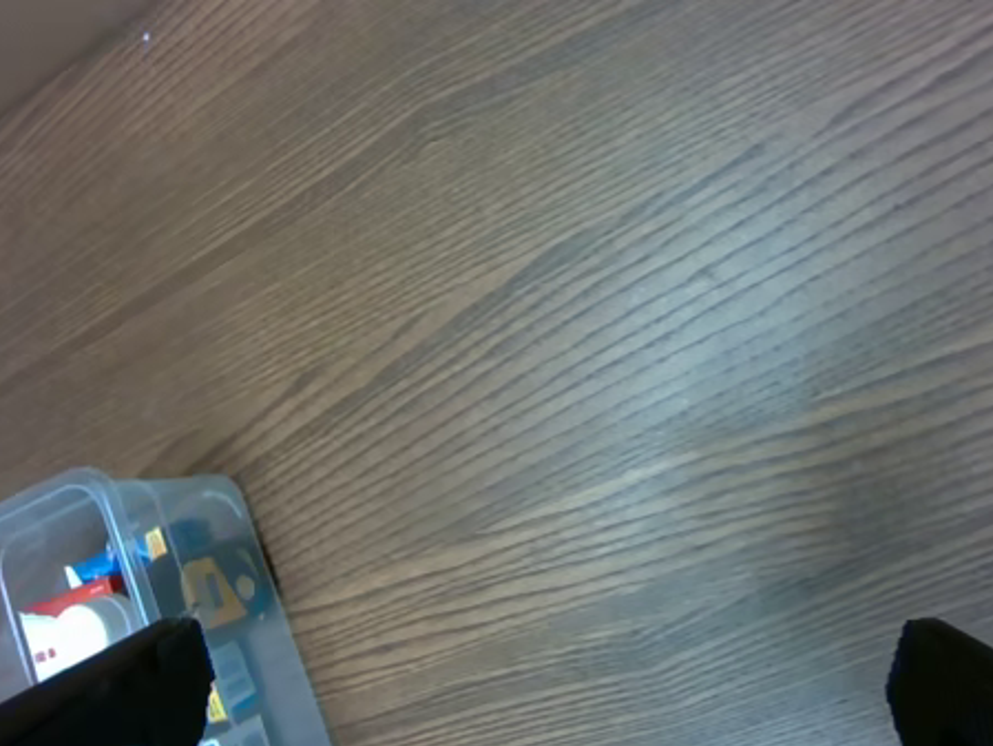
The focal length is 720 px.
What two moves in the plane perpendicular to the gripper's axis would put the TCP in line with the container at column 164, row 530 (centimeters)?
Left 18.8 cm and down 13.7 cm.
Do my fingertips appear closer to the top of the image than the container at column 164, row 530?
No.
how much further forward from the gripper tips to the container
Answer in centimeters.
22.2 cm.
